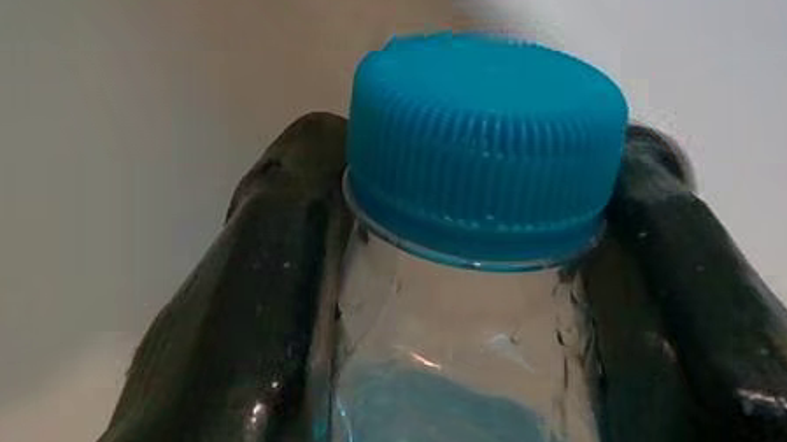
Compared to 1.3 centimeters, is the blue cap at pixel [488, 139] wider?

Yes

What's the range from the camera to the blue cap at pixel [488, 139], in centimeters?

6.5 centimeters

